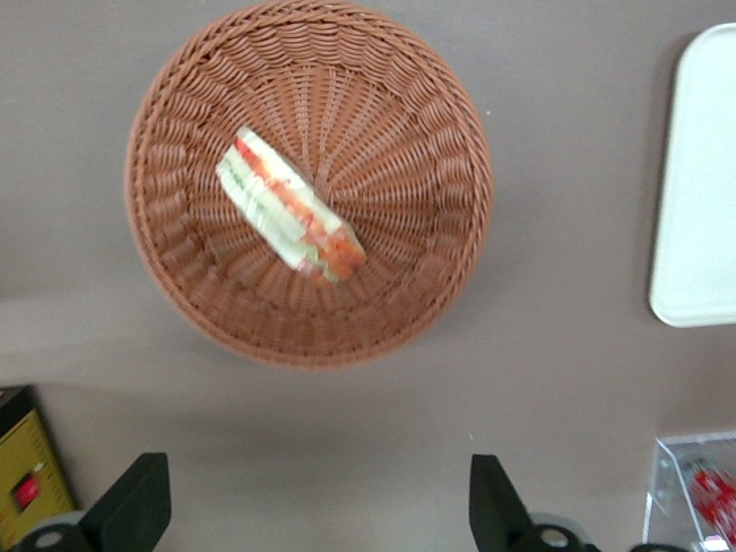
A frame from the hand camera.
Camera distance of the sandwich @ (290, 206) in centimeters? -> 36.2
What's the distance from my viewpoint to the cream tray @ (726, 173) in centimeters? -> 46.4
Which is the far one, the point at (429, 547) or the reddish-brown wicker basket @ (188, 278)? -> point at (429, 547)
Taking depth into account, what's the distance between the reddish-brown wicker basket @ (188, 278) and the point at (211, 279) in centimeters? -> 2.2
Distance of the point at (712, 322) from the lens in centimeters? -> 50.2
In this picture, how far from the camera is the point at (423, 186) in centimeters? -> 45.0
